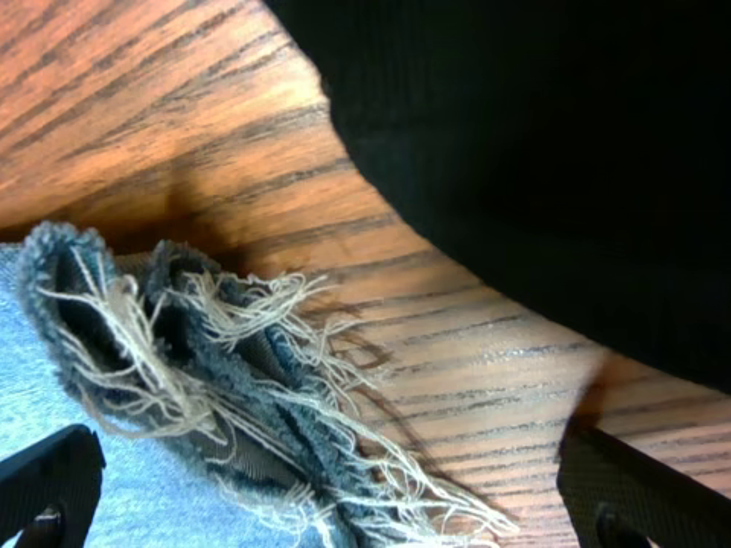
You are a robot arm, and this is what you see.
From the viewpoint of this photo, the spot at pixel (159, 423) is 3.1 inches away.
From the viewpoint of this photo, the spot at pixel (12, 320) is 4.0 inches away.
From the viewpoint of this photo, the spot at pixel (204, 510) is 4.9 inches away.
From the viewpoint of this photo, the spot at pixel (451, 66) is 2.7 inches away.
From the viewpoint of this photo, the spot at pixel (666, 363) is 3.2 inches away.
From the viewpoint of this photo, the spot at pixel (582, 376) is 3.5 inches away.
